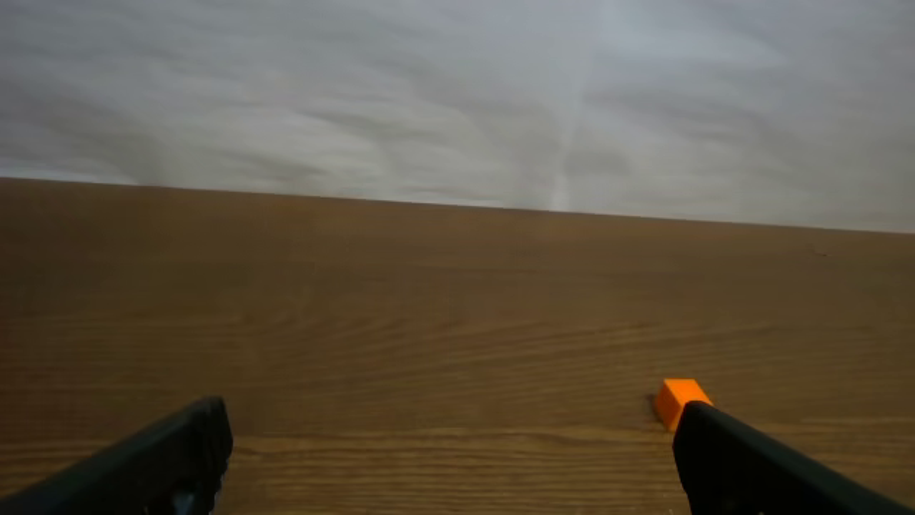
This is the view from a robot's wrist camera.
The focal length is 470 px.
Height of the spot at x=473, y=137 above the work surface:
9.7 cm
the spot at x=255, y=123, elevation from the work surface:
9.2 cm
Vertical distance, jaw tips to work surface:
17.8 cm
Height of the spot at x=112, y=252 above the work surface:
0.0 cm
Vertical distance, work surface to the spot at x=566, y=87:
17.2 cm
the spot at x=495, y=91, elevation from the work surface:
15.8 cm
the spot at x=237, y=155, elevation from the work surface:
4.9 cm
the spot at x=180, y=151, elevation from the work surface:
4.8 cm
